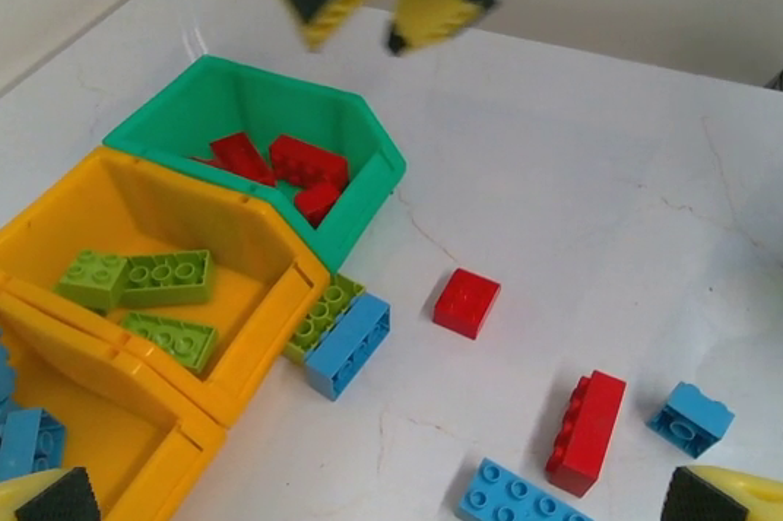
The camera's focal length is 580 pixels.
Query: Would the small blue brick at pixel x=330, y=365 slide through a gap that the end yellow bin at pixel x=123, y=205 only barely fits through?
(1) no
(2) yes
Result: (2) yes
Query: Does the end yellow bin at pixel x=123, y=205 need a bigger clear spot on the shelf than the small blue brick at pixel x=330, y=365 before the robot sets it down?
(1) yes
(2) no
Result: (1) yes
